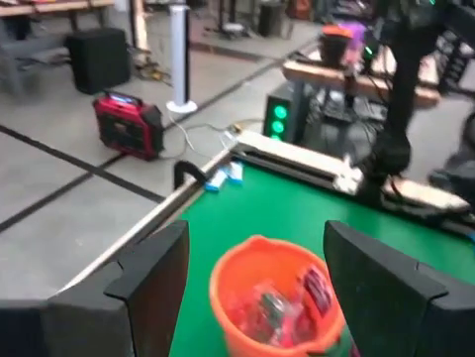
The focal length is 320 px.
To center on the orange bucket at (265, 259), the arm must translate right.
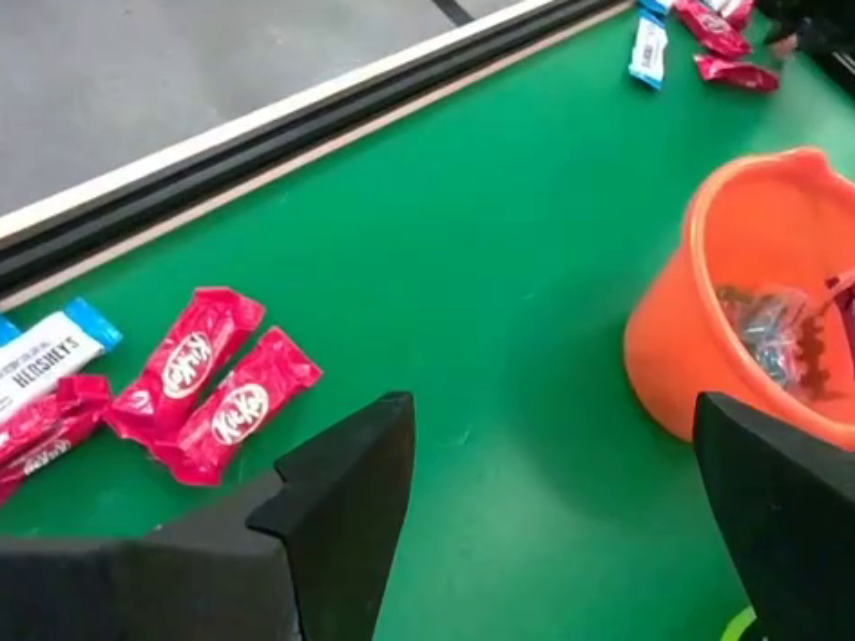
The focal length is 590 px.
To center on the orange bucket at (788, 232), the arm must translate right.
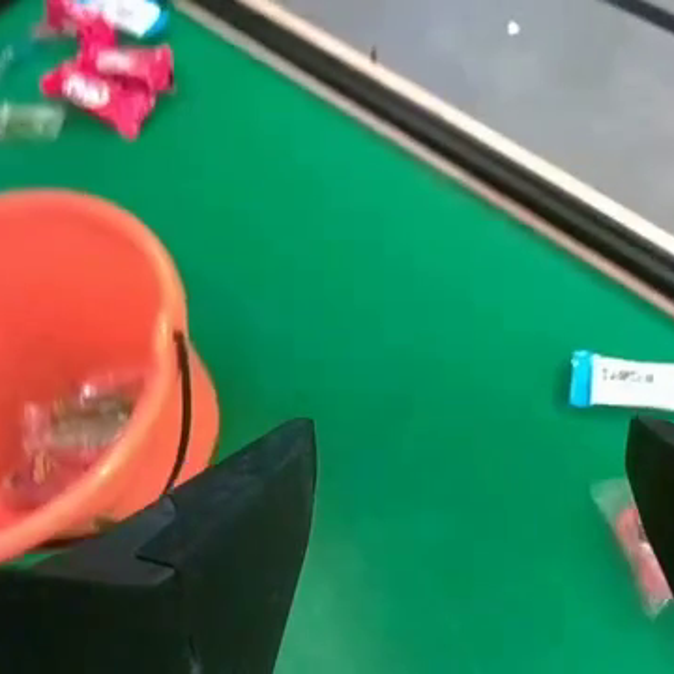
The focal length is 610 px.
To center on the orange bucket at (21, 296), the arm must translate left.
